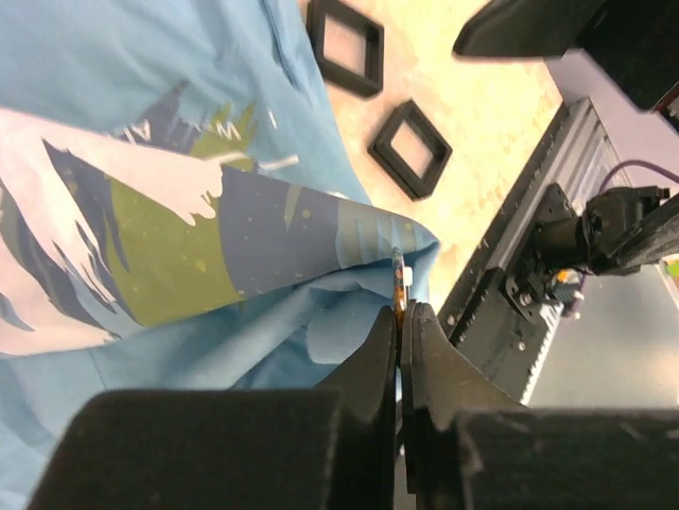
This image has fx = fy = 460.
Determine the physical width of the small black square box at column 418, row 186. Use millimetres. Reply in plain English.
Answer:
A grasp on the small black square box at column 418, row 186 requires a jaw opening of about 75 millimeters.
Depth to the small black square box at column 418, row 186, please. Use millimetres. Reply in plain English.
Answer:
The small black square box at column 418, row 186 is at a depth of 432 millimeters.
